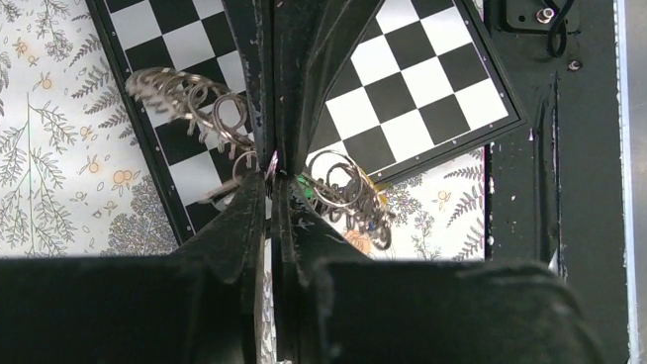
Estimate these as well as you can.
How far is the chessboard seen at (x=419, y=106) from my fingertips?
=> 25.1 cm
